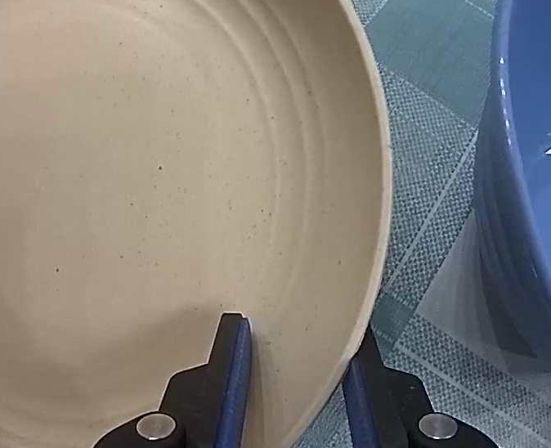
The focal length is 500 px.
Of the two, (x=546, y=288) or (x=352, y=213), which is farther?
(x=352, y=213)

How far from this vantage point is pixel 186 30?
5.58 inches

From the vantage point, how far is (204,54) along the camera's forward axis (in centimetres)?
14.1

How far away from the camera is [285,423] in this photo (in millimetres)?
114

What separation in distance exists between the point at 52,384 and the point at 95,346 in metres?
0.020

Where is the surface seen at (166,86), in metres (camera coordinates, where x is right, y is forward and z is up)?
(-0.033, 0.144, 0.041)

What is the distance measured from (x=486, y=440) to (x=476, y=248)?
0.109m

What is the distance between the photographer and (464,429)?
0.077m

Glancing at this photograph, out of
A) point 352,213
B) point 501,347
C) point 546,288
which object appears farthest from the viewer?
point 501,347

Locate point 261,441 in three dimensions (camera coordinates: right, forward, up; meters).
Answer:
(-0.004, 0.116, -0.054)

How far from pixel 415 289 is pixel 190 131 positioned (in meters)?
0.092

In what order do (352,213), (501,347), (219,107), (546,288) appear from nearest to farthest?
(546,288) < (352,213) < (219,107) < (501,347)

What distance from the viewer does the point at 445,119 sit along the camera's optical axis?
0.608ft

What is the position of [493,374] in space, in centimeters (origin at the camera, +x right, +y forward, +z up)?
(7.7, 16.1, -5.4)

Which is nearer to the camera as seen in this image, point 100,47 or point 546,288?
point 546,288

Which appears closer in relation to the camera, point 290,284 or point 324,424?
point 290,284

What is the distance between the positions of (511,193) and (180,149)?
0.301ft

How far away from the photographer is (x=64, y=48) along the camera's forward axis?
0.147m

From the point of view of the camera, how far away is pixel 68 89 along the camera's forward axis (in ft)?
0.484

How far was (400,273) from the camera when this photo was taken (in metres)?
0.169

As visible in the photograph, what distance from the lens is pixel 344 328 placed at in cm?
11.1

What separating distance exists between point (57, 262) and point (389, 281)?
11.0 cm

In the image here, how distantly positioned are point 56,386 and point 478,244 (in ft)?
0.499
